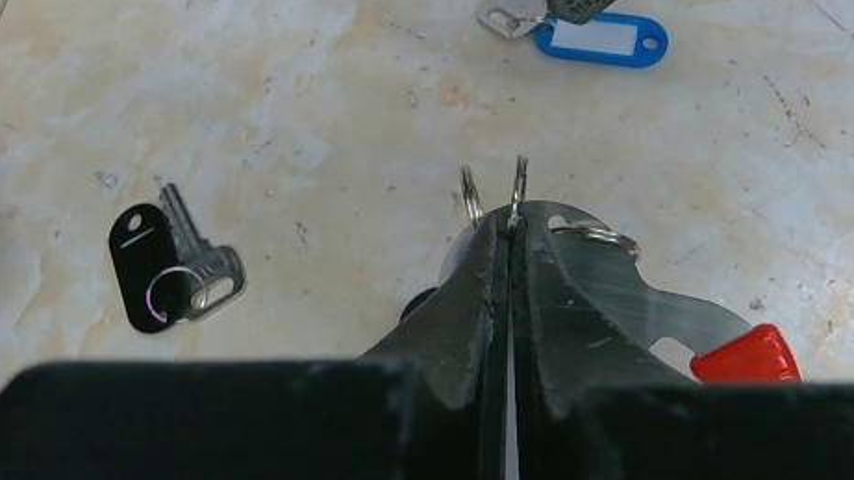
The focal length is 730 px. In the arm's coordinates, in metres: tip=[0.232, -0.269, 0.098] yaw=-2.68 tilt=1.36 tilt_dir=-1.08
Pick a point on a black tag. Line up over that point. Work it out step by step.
Black tag: pixel (143, 254)
Where the gripper would land: (558, 334)
Error right in the picture ≈ -0.140 m
Error up in the picture ≈ 0.028 m
Picture right, in the arm's axes = (cos(yaw), sin(yaw)) = (cos(-2.68), sin(-2.68)) = (-0.895, -0.445)
Picture up, in the arm's axes = (-sin(yaw), cos(yaw)) = (0.445, -0.895)
Move = error right × picture right + error up × picture up = -0.140 × (-0.895, -0.445) + 0.028 × (0.445, -0.895) = (0.138, 0.037) m
Target = tip + move = (0.232, -0.269) + (0.138, 0.037) = (0.370, -0.232) m
Distance to move = √(0.138² + 0.037²) = 0.143 m
Lined up already (within 0.02 m)? 0.143 ≥ 0.02, so no
